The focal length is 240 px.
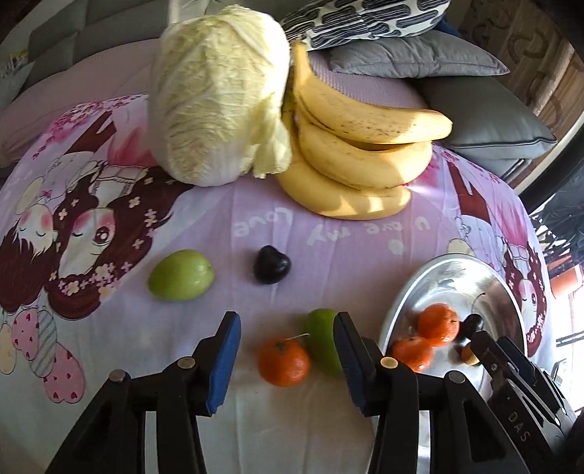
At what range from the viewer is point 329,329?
6.12 inches

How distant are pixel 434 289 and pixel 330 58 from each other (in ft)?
1.595

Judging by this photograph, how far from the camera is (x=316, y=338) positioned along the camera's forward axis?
0.154 metres

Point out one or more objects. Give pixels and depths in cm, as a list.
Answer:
- cartoon-print sheet (325, 239): 22.1 cm
- green fruit (322, 340): 15.3 cm

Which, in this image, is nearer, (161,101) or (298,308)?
(161,101)

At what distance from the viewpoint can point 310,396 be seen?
0.153 metres

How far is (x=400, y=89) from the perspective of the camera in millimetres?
418

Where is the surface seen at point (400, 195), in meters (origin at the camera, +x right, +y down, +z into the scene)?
(0.118, -0.047, 0.240)

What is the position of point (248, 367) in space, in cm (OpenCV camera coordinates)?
(-3.3, 9.8, 15.8)

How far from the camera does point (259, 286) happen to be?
0.189 meters

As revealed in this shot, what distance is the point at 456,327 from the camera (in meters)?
0.163

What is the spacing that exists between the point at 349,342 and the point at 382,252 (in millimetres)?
148

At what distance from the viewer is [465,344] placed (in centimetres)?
18.8

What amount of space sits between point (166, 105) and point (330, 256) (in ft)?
0.595

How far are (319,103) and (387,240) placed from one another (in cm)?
14.6

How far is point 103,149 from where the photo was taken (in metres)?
0.235

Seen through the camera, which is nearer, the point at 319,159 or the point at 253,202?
the point at 319,159

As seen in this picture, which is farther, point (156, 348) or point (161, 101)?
point (156, 348)
